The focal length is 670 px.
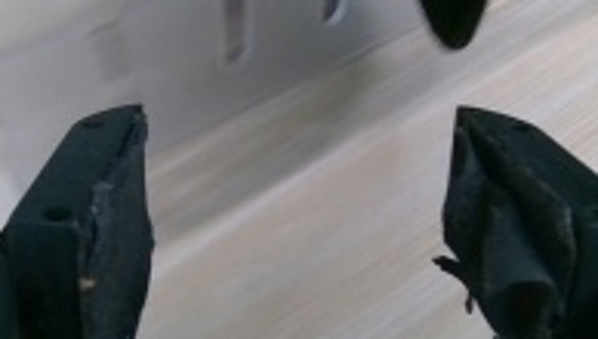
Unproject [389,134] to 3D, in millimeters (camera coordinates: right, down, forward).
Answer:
(32, -13, 240)

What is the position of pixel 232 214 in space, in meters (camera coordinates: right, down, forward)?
(-0.022, 0.014, 0.213)

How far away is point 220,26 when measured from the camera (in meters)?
0.192

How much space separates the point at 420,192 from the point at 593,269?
15.2 cm

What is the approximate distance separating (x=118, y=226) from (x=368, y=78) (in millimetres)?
181

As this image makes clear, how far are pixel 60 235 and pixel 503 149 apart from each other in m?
0.060

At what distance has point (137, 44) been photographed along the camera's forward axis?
0.176 m

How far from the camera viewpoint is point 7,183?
208 millimetres

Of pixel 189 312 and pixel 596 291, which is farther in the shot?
pixel 189 312

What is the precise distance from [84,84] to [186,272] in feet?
0.209

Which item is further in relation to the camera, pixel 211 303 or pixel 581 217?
pixel 211 303

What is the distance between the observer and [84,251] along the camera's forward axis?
73 mm

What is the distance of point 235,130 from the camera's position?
0.762 feet

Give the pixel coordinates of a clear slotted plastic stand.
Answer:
(177,1)

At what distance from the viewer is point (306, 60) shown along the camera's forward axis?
23.7 centimetres

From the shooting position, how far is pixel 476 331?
202mm

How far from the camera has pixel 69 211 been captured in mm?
74
